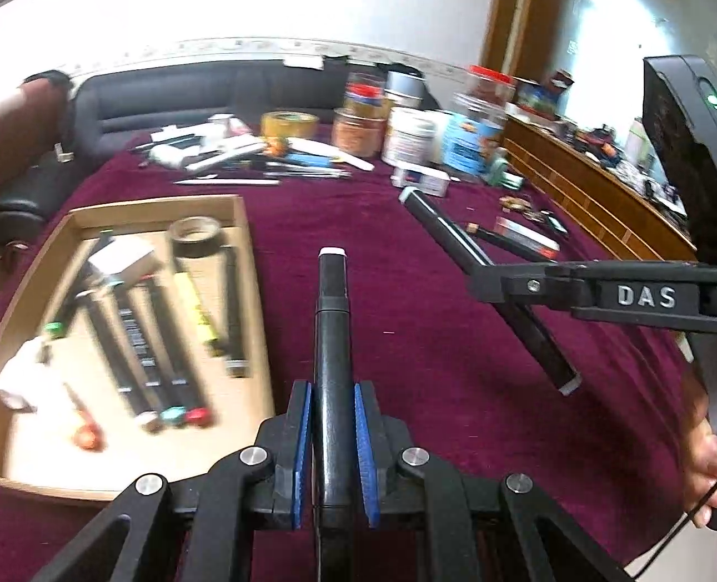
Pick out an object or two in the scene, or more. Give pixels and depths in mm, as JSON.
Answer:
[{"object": "black marker", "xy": [331, 318], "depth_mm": 135}, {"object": "shallow brown tray", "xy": [158, 205], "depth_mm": 311}]

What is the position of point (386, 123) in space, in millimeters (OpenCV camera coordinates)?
(57, -308, 573)

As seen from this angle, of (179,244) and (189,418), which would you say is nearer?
(189,418)

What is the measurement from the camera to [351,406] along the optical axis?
10.7 cm

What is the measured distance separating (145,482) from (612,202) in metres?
1.28

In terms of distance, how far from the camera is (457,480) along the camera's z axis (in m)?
0.07

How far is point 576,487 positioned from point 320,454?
228mm

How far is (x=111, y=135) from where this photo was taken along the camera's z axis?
1093 millimetres

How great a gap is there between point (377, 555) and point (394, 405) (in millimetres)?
106

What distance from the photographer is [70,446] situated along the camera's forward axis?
141 millimetres

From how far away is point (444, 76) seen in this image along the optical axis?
1.66 meters

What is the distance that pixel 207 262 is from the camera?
0.991ft

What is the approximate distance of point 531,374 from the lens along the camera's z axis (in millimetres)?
275

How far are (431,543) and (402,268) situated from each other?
12.53 inches

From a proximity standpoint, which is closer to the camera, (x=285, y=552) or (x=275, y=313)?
(x=285, y=552)

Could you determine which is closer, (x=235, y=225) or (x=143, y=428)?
(x=143, y=428)

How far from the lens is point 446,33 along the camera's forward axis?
1.48 meters

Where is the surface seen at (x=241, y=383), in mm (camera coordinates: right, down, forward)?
(-79, 62, 215)
